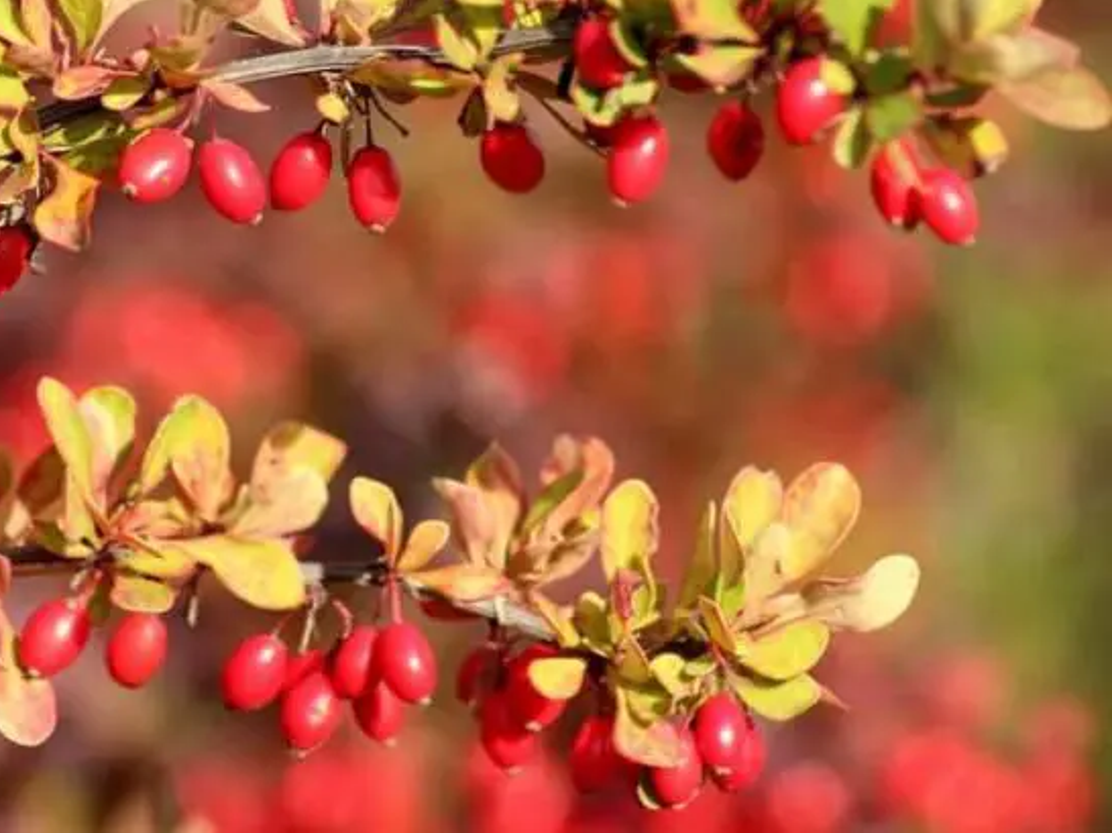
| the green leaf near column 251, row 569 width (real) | 0.01m. |
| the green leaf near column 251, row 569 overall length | 0.02m. |
